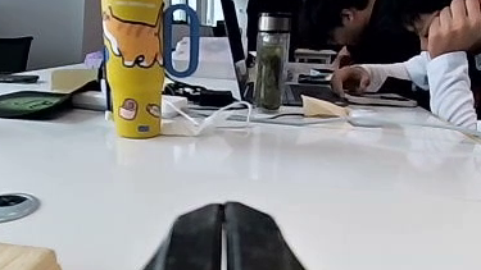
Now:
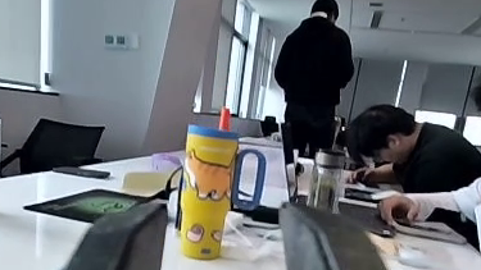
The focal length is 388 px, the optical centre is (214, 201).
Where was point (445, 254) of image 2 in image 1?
[397, 114]
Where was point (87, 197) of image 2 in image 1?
[10, 98]
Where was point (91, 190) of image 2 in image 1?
[15, 92]
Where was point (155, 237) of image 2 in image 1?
on the gripper
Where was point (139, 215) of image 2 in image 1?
on the gripper
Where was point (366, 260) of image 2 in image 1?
on the gripper
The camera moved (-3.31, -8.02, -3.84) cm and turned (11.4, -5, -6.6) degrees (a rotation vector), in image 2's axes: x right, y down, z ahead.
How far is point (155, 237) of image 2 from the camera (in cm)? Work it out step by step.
In image 1: it moves with the camera, so can't triangulate
Depth by eye: about 8.7 cm
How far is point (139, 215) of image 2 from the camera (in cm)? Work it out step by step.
In image 1: it moves with the camera, so can't triangulate
Depth by eye: about 8.3 cm
